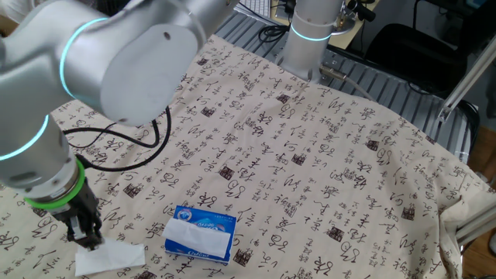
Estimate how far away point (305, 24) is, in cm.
98.9
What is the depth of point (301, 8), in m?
0.97
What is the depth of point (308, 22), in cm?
97.9
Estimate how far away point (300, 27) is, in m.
1.01
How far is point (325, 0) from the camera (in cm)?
92.2
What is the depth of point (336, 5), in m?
0.94
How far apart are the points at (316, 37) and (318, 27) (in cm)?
3.4
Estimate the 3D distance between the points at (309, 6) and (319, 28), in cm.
7.0
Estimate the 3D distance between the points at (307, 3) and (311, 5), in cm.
1.3
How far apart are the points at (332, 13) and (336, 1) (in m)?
0.04
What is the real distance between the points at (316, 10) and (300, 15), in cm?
5.5
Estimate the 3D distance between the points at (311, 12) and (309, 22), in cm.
3.3
